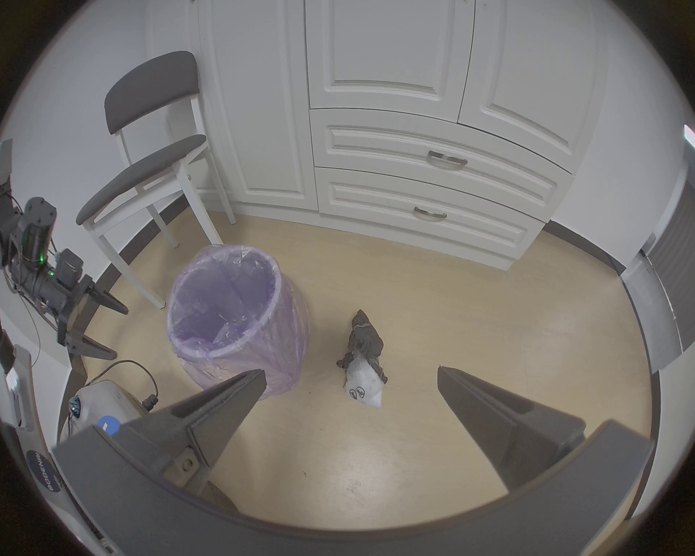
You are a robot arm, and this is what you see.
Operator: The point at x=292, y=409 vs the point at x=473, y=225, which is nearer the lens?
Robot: point at x=292, y=409
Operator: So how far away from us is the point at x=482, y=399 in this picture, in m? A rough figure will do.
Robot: 0.05
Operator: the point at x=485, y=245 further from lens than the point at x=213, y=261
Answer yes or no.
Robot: Yes
